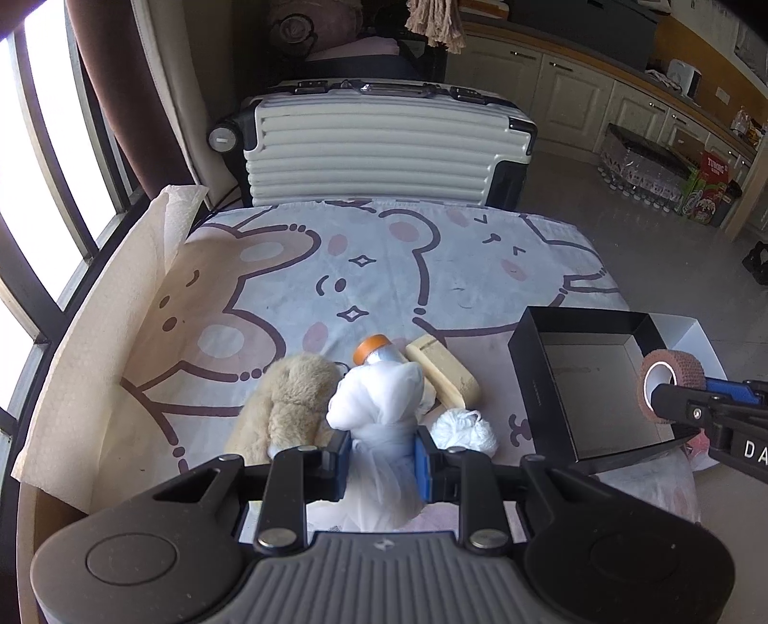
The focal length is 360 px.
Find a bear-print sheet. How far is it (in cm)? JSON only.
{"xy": [268, 282], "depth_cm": 47.1}
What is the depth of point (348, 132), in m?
0.486
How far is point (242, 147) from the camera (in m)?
0.500
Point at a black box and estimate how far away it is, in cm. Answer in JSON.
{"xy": [577, 360], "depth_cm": 41.3}
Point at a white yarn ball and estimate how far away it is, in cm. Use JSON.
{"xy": [457, 427], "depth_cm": 31.8}
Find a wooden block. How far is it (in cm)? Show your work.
Location: (457, 389)
Opposite edges: (432, 383), (459, 362)
Apparent size = √((459 − 432)² + (383 − 362)²) = 34 px
Physical size ≈ 3.5 cm
Depth = focal length × physical size / apparent size = 360 × 3.5 / 34 = 37.1 cm
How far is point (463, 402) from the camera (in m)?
0.339
